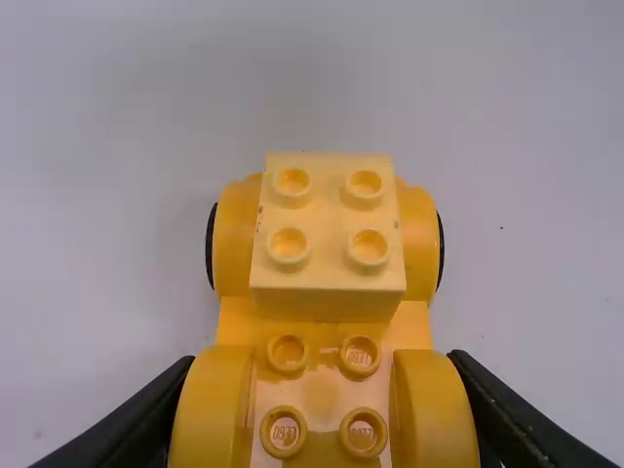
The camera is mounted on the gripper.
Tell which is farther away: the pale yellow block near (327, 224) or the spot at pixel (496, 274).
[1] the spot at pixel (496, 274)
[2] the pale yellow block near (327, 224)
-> 1
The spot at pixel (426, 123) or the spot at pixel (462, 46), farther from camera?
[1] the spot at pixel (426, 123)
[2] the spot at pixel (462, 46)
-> 2
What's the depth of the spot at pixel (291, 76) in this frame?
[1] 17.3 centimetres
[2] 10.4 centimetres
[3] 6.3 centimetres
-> 1
